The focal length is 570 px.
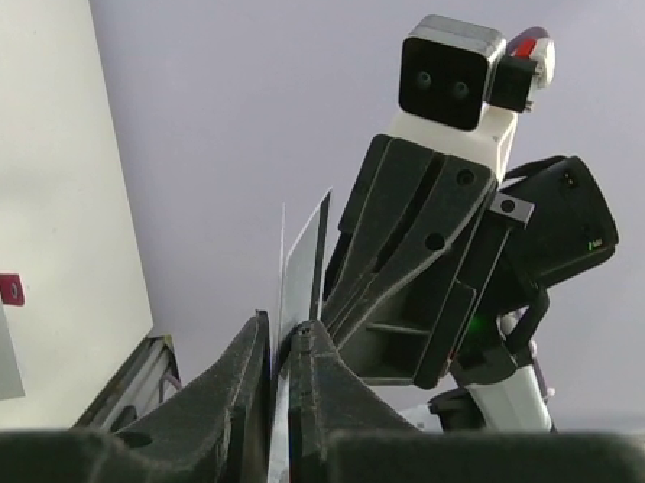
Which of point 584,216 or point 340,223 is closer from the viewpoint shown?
point 340,223

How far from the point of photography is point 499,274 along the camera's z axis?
0.329 m

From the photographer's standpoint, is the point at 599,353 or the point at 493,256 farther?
the point at 599,353

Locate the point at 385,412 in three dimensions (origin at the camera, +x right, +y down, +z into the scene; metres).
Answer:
(0.009, 0.026, 0.084)

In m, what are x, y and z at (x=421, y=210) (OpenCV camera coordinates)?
(0.042, -0.013, 0.240)

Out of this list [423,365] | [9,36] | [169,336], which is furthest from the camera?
[169,336]

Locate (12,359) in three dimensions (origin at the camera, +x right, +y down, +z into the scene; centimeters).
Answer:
(-16.6, 6.3, 29.6)

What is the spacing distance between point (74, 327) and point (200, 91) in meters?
0.388

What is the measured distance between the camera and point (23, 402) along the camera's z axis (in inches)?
16.42

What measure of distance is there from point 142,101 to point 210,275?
0.259 m

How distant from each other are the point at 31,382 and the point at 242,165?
0.441 metres

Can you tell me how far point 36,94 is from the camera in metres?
0.529

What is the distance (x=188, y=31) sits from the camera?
0.769m

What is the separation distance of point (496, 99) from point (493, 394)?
0.811 feet

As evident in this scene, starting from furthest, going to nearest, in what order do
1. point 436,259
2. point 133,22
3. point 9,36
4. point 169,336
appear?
point 169,336 > point 133,22 > point 9,36 > point 436,259

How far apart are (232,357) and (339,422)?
0.119 feet

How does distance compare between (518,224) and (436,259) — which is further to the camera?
(518,224)

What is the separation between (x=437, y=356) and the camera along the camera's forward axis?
0.823ft

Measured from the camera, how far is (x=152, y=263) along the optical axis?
0.814m

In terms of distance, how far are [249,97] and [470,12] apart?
0.321 m

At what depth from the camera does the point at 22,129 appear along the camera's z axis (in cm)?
48.7

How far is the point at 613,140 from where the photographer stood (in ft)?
2.619

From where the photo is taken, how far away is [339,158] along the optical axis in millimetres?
803
